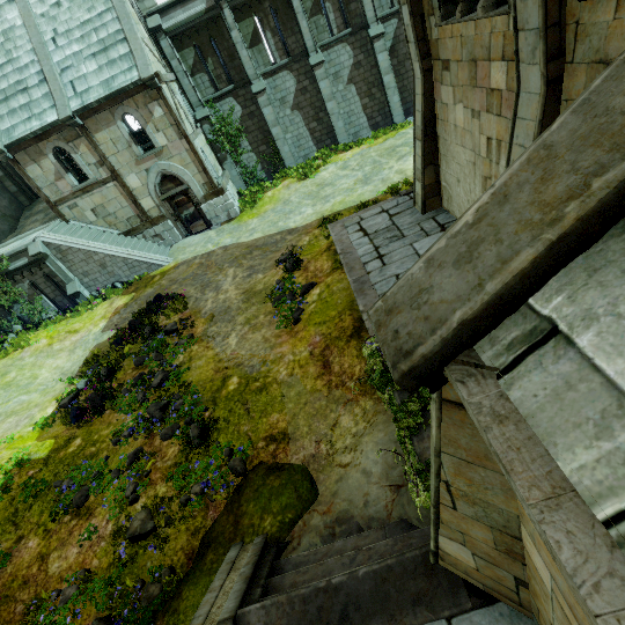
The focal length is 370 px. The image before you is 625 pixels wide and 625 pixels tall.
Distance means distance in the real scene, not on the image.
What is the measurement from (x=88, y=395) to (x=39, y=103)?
15.0 m

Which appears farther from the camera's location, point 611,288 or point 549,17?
point 549,17

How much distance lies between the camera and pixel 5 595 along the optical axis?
7.87 m

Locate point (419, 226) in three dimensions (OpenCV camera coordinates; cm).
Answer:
(313, -249, 1060)

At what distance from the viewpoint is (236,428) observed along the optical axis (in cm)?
905

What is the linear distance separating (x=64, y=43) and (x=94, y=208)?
7.55 metres

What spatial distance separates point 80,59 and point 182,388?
1749cm

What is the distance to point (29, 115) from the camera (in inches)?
739

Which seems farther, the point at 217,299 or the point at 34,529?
the point at 217,299

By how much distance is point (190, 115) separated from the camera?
21884 mm

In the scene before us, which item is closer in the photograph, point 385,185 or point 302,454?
point 302,454

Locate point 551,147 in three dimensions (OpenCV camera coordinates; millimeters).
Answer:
(1081, -743, 1621)

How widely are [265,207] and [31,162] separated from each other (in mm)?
11664

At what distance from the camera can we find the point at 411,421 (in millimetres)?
5871

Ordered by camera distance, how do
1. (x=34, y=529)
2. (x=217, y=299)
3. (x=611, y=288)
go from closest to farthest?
(x=611, y=288) → (x=34, y=529) → (x=217, y=299)

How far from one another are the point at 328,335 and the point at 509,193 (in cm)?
836

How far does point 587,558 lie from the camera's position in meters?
1.00

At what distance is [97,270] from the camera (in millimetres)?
20269

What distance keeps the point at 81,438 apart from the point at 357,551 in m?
9.52

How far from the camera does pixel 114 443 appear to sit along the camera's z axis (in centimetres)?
1033

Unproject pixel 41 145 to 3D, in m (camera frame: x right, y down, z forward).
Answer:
(-13.29, -8.22, 19.20)

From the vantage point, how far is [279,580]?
5.50 meters

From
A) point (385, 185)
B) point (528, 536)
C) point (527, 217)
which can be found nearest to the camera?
point (527, 217)
